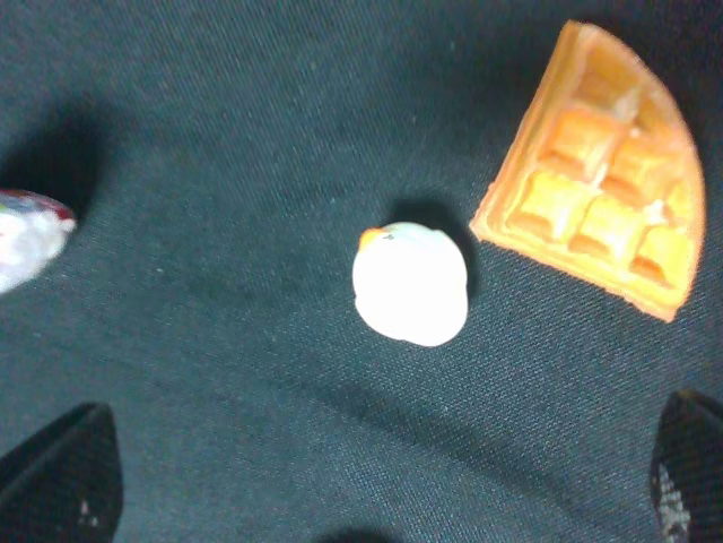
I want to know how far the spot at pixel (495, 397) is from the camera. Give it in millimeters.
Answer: It's 293mm away.
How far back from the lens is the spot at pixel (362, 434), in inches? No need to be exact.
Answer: I'd estimate 12in.
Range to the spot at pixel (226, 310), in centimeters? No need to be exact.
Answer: Its depth is about 29cm.
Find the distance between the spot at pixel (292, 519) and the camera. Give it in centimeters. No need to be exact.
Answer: It's 30cm away.
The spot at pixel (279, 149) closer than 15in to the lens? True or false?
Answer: true
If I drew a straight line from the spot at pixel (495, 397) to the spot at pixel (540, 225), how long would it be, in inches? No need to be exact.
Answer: About 3in apart.
